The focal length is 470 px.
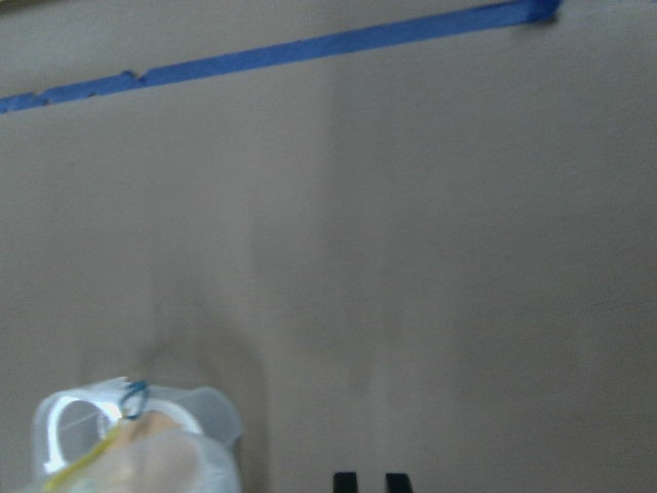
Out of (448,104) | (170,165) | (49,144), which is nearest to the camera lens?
(448,104)

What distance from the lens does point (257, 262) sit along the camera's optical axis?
0.780 ft

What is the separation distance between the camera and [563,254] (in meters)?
0.185

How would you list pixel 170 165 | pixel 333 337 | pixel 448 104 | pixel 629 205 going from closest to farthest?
pixel 629 205 → pixel 448 104 → pixel 333 337 → pixel 170 165

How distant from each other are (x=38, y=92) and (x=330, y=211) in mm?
211

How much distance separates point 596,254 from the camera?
18.1 centimetres

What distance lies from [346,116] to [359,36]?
36mm

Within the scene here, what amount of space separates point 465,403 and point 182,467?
0.392 feet

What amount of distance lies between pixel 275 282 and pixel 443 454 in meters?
0.108

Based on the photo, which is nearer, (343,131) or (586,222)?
(586,222)

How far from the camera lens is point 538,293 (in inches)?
7.43

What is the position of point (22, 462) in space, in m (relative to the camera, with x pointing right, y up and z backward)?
(-0.202, -0.143, -0.309)

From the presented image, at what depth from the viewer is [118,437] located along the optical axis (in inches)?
8.22

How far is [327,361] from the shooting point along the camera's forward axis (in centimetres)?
22.4

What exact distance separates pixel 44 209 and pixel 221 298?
140mm

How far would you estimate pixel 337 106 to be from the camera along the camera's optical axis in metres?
0.219

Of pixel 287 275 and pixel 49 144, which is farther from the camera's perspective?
pixel 49 144

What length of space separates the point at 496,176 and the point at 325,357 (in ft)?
0.366

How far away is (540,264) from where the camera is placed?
0.618ft

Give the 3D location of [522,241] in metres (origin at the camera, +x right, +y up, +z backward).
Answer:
(0.077, 0.001, -0.191)

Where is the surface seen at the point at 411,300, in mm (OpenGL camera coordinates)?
(36, -24, -208)

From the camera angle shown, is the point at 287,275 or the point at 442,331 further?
the point at 287,275

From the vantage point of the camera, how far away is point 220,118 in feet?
0.801
